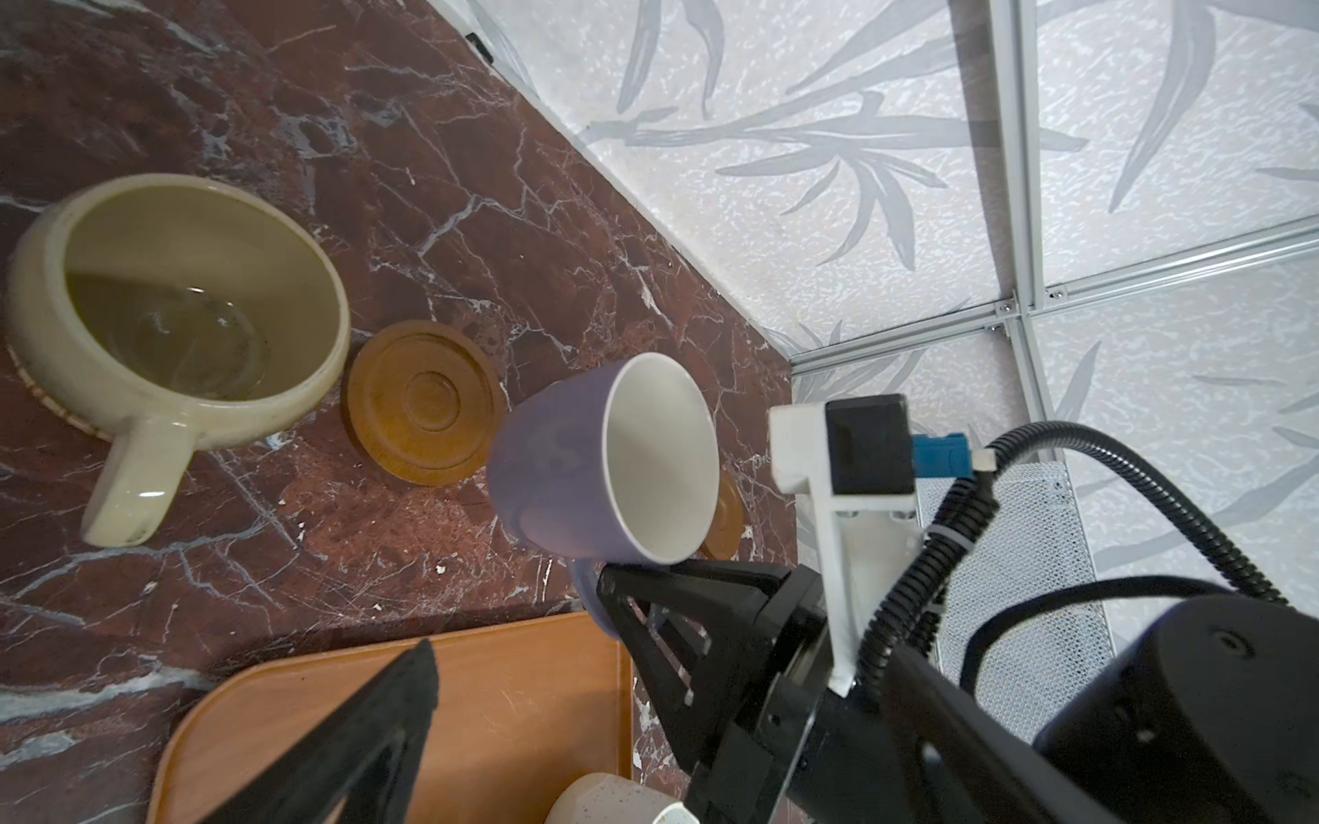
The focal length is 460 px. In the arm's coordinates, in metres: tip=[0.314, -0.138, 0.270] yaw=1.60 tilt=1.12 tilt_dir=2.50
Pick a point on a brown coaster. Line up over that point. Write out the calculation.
Brown coaster: at (423, 384)
Where the gripper would land: (262, 617)
Gap right in the picture ≈ 0.059 m
Gap up in the picture ≈ 0.137 m
Picture right, in the arm's axes = (cos(yaw), sin(yaw)) = (cos(1.60), sin(1.60)) = (-0.029, 1.000)
Picture up, in the arm's axes = (-sin(yaw), cos(yaw)) = (-1.000, -0.029)
Move = gap right × picture right + gap up × picture up = 0.059 × (-0.029, 1.000) + 0.137 × (-1.000, -0.029) = (-0.139, 0.055) m
New position = tip + move = (0.314, -0.138) + (-0.139, 0.055) = (0.175, -0.083) m
Distance to move = √((-0.139)² + 0.055²) = 0.149 m
Lined up to begin with (within 0.02 m)? 0.149 ≥ 0.02, so no
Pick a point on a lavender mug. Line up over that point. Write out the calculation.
Lavender mug: at (602, 470)
Where the gripper would land: (262, 617)
Gap right in the picture ≈ 0.044 m
Gap up in the picture ≈ 0.054 m
Picture right, in the arm's axes = (cos(yaw), sin(yaw)) = (cos(1.60), sin(1.60)) = (-0.029, 1.000)
Picture up, in the arm's axes = (-sin(yaw), cos(yaw)) = (-1.000, -0.029)
Move = gap right × picture right + gap up × picture up = 0.044 × (-0.029, 1.000) + 0.054 × (-1.000, -0.029) = (-0.055, 0.042) m
New position = tip + move = (0.314, -0.138) + (-0.055, 0.042) = (0.259, -0.096) m
Distance to move = √((-0.055)² + 0.042²) = 0.069 m
Lined up to begin with (within 0.02 m)? 0.069 ≥ 0.02, so no
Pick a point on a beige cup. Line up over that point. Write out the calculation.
Beige cup: at (176, 307)
Where the gripper would land: (262, 617)
Gap right in the picture ≈ -0.065 m
Gap up in the picture ≈ 0.140 m
Picture right, in the arm's axes = (cos(yaw), sin(yaw)) = (cos(1.60), sin(1.60)) = (-0.029, 1.000)
Picture up, in the arm's axes = (-sin(yaw), cos(yaw)) = (-1.000, -0.029)
Move = gap right × picture right + gap up × picture up = -0.065 × (-0.029, 1.000) + 0.140 × (-1.000, -0.029) = (-0.138, -0.069) m
New position = tip + move = (0.314, -0.138) + (-0.138, -0.069) = (0.176, -0.207) m
Distance to move = √((-0.138)² + (-0.069)²) = 0.154 m
Lined up to begin with (within 0.02 m)? 0.154 ≥ 0.02, so no
